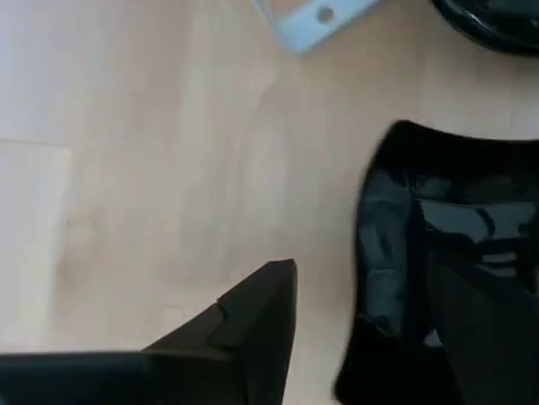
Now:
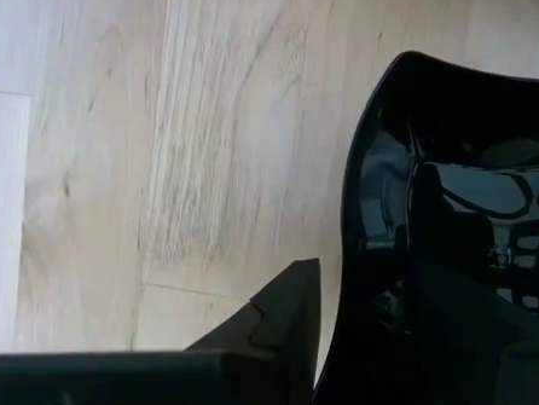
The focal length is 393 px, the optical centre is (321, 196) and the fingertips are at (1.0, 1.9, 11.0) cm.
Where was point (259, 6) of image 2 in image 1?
[259, 81]
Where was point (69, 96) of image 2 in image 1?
[104, 148]
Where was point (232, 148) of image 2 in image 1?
[237, 190]
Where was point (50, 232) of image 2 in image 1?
[80, 258]
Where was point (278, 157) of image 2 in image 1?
[274, 199]
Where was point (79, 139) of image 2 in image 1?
[109, 183]
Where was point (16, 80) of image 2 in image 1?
[62, 136]
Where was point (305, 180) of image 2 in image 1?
[296, 217]
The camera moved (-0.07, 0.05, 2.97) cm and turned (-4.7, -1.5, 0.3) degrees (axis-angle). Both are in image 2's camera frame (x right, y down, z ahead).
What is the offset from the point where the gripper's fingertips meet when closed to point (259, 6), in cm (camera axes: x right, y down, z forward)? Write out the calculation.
In image 1: (259, 81)
Lens distortion: small
Corrected for the turn = (259, 81) rotated by (4.7, 1.5, -0.3) degrees = (267, 46)
Disparity in y = 46 - 6 = 40 px
Pixels from centre = 46 - 196 = -150 px
Depth = (focal length * move down - pixels from centre * move ahead) / disparity = (393 * 0.05 - (-150) * 2.97) / 40 = (19.65 - (-445.5)) / 40 = 465.15 / 40 = 11.6 cm
Right of the camera = (x - centre x) * depth / focal length = (259 - 321) * 11.6 / 393 = -1.8 cm
Down from the camera = (y - centre y) * depth / focal length = (6 - 196) * 11.6 / 393 = -5.6 cm
From the fingertips = (right, down, depth) - fingertips = (-1.8, -5.6, 11.6) - (1.0, 1.9, 11.0) = (-2.8, -7.5, 0.6) cm
If I closed now, would that point be between the fingertips? no
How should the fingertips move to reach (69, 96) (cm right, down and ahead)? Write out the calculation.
In image 1: (104, 148)
Lens distortion: small
Corrected for the turn = (104, 148) rotated by (4.7, 1.5, -0.3) degrees = (114, 117)
Disparity in x = 114 - 69 = 45 px
Pixels from centre = 114 - 321 = -207 px
Depth = (focal length * move right - pixels from centre * move ahead) / disparity = (393 * (-0.07) - (-207) * 2.97) / 45 = (-27.51 - (-614.79)) / 45 = 587.28 / 45 = 13.1 cm
Right of the camera = (x - centre x) * depth / focal length = (69 - 321) * 13.1 / 393 = -8.4 cm
Down from the camera = (y - centre y) * depth / focal length = (96 - 196) * 13.1 / 393 = -3.3 cm
From the fingertips = (right, down, depth) - fingertips = (-8.4, -3.3, 13.1) - (1.0, 1.9, 11.0) = (-9.4, -5.2, 2.1) cm
If I closed now, would that point be between the fingertips? no
